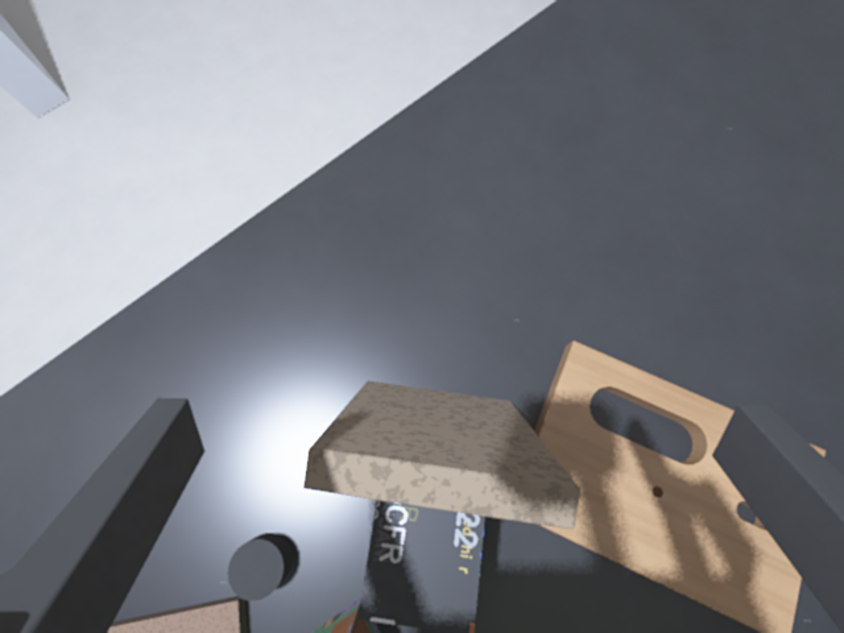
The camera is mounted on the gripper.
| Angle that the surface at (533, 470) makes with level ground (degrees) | 72 deg |
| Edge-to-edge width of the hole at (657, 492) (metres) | 0.006 meters |
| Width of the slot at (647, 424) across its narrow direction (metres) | 0.023 meters |
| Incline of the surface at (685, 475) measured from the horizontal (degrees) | 0 deg |
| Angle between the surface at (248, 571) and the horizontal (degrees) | 0 deg |
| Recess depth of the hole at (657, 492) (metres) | 0.010 meters |
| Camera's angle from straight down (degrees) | 16 deg |
